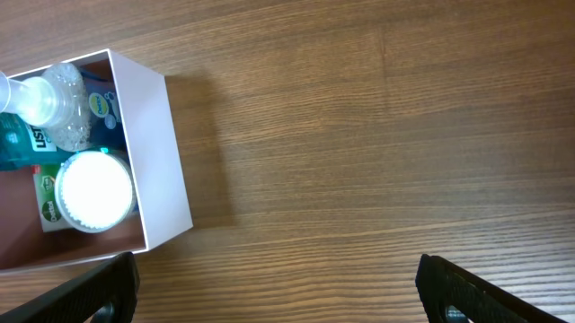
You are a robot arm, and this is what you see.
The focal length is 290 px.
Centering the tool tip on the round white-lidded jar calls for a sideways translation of 18.8 cm left.
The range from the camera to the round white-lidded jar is 28.4 cm.
